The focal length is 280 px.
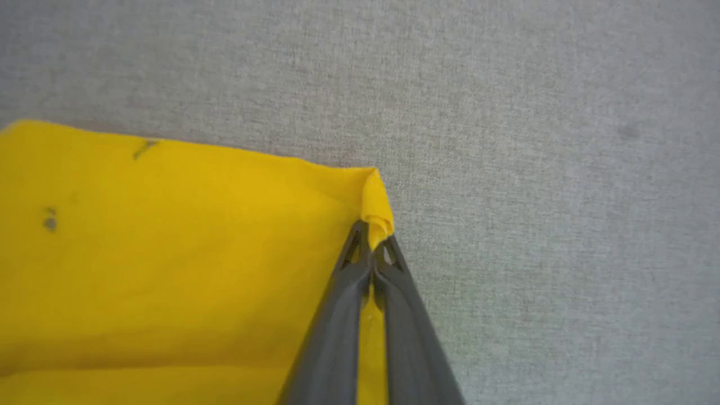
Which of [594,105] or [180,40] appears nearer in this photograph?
[180,40]

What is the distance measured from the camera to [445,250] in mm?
112

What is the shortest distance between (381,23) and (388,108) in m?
0.036

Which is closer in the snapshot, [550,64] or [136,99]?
[136,99]

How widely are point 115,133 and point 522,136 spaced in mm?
160

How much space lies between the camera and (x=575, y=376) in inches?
4.76

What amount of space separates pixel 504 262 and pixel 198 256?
122 mm

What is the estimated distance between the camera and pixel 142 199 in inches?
4.04

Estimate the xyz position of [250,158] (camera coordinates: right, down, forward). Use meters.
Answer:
(-0.042, -0.016, 0.105)

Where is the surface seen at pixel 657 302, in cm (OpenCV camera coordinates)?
(14.4, 4.9, 12.8)

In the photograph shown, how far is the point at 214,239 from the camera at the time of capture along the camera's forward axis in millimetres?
104

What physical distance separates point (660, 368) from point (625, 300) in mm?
47

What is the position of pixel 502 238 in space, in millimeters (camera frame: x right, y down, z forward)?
(59, 15, 115)

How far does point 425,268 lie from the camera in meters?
0.110

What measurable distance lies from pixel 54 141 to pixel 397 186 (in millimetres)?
127

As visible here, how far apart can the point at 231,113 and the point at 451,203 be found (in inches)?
3.63

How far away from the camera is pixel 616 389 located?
0.411ft

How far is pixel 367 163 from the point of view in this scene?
0.108m

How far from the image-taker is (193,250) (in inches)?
4.06

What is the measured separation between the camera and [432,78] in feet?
0.370
